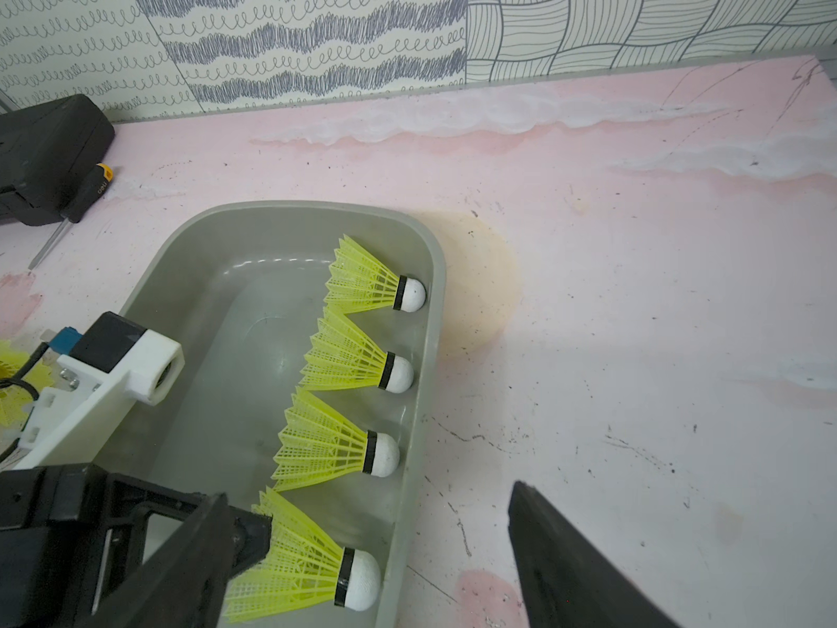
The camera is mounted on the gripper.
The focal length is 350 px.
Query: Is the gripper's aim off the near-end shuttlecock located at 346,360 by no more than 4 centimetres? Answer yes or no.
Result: No
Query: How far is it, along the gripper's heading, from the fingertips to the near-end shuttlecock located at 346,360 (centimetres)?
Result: That'd be 14.4 centimetres.
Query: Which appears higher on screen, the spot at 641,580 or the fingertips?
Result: The fingertips are higher in the frame.
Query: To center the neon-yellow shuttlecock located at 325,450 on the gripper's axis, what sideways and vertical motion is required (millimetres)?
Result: The alignment correction needed for the neon-yellow shuttlecock located at 325,450 in the gripper frame is 28 millimetres left and 84 millimetres down.
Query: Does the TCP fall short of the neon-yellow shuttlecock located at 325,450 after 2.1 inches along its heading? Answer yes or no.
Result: Yes
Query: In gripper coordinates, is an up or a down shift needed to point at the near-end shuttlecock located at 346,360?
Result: In gripper coordinates, pointing straight at the near-end shuttlecock located at 346,360 requires the gripper to move down.
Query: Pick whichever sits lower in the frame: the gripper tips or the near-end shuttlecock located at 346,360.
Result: In the frame, the gripper tips appear lower than the near-end shuttlecock located at 346,360.
